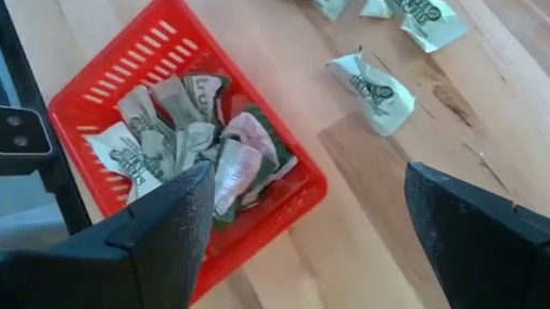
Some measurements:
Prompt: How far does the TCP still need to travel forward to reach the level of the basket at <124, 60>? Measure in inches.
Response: 5.1 in

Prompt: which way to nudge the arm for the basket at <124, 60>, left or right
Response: left

